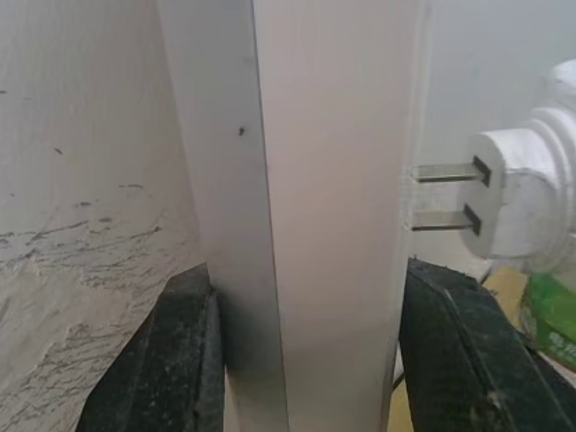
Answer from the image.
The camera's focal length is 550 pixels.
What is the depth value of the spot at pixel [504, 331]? About 7 cm from the camera.
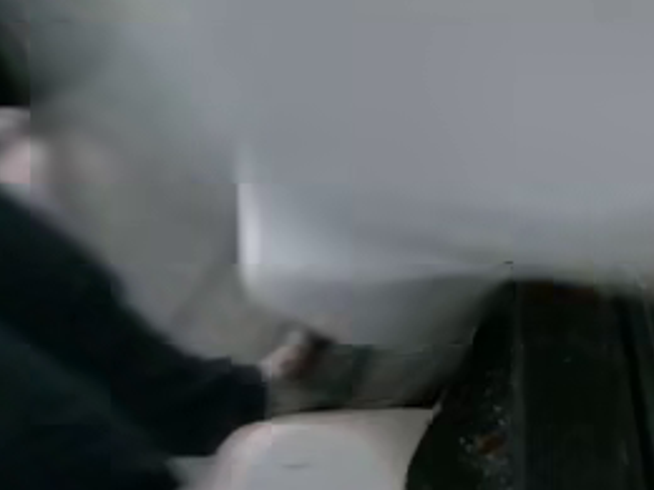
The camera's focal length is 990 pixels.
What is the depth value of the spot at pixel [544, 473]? About 6 cm from the camera.
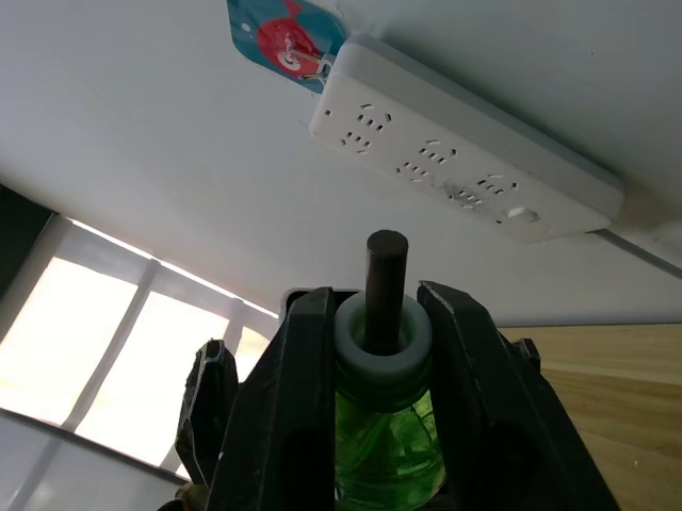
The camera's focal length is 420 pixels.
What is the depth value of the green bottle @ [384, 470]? About 9 cm from the camera.
